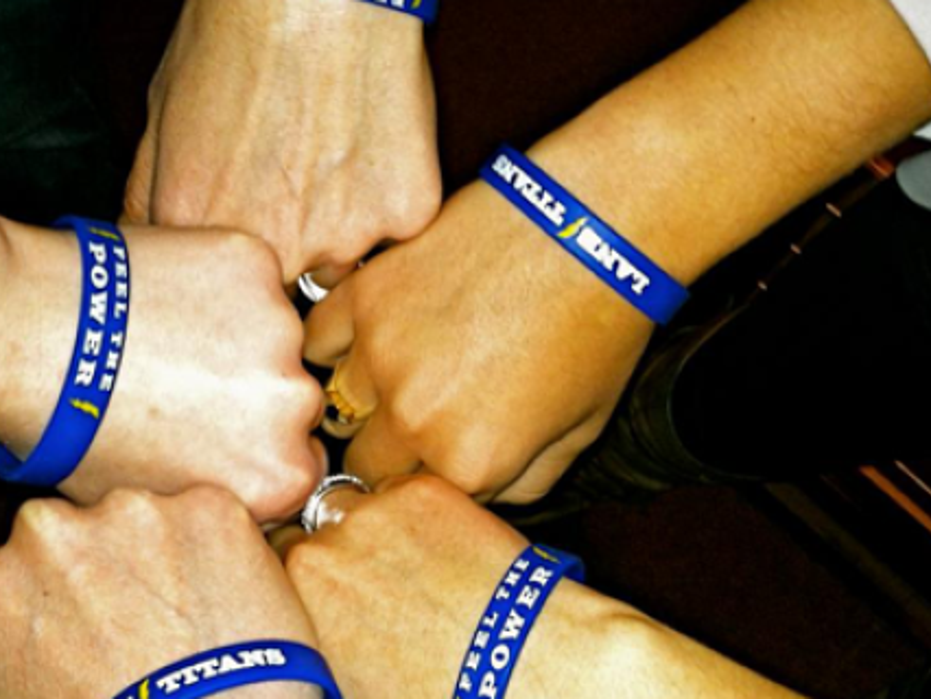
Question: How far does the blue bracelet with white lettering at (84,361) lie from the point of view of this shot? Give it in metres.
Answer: 0.334 metres

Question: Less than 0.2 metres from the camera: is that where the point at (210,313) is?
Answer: No

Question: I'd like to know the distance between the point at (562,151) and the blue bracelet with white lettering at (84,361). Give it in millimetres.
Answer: 148 millimetres

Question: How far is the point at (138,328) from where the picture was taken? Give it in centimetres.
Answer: 35.2 centimetres

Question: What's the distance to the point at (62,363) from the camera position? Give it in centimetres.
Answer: 33.9 centimetres

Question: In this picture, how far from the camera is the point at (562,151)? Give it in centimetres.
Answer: 37.5 centimetres

